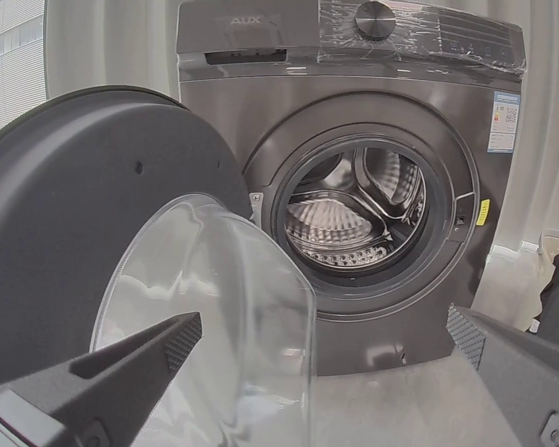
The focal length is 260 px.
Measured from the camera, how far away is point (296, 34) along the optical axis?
0.999ft

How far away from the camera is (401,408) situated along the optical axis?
546mm

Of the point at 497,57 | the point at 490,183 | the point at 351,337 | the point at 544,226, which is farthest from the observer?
the point at 544,226

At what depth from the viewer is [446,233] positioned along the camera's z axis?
0.449 m

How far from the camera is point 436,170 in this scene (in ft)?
1.294

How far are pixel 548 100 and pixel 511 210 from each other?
20.47 inches

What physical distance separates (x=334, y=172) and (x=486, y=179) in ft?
1.303

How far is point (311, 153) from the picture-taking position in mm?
395

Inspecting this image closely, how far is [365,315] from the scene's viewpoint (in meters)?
0.549

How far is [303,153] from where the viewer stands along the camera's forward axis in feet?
1.311

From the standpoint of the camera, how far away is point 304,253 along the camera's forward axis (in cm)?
56.6

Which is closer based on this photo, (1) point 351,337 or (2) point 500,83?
(2) point 500,83

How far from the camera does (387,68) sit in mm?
318

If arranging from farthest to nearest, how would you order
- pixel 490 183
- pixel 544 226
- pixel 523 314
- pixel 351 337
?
pixel 544 226 → pixel 523 314 → pixel 351 337 → pixel 490 183

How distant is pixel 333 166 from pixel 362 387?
59.6 cm

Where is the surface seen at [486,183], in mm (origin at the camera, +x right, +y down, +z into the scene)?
(379, -63, 391)

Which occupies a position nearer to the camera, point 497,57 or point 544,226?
point 497,57

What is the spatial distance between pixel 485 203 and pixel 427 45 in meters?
0.312

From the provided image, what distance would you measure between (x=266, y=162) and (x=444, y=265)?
41.2 centimetres

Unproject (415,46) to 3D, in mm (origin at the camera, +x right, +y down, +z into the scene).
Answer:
(193, -254, 293)

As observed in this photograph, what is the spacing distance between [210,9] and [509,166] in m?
0.582

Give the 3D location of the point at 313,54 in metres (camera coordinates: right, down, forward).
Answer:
(0.042, -0.234, 0.318)

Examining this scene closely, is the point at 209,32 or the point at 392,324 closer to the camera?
the point at 209,32
